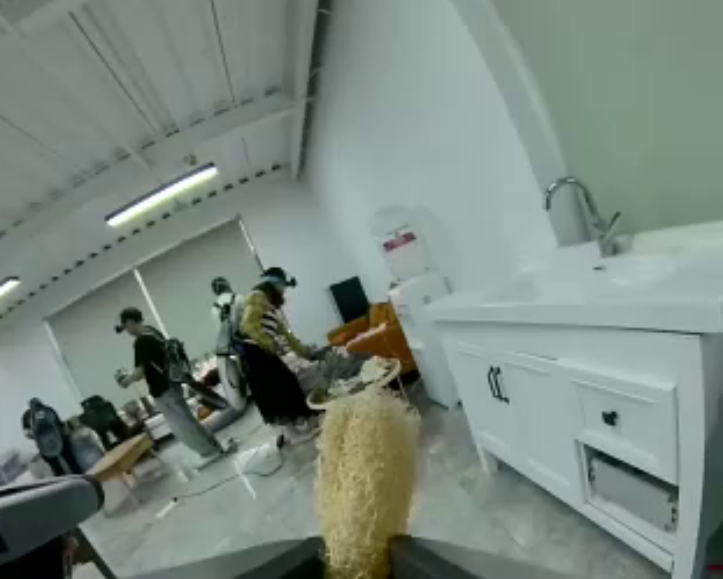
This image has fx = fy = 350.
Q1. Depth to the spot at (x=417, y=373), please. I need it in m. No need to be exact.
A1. 2.9m from the camera.

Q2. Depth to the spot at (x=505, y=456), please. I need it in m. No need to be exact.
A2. 1.1m from the camera.

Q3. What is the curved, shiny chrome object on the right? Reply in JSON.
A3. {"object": "faucet"}

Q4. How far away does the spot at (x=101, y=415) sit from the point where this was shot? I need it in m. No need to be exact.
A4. Roughly 3.5m from the viewpoint.

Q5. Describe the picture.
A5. A gripper holds a fibrous yellowish item in a bright white room with a sink cabinet on the right and people wearing headgear and backpacks in the background.

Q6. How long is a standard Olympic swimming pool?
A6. A standard Olympic swimming pool is 50 metres long.

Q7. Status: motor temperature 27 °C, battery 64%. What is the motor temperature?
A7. The motor temperature is 27 °C.

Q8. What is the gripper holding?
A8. The gripper is holding a rough, pale yellow, fibrous piece that looks like a loofah.

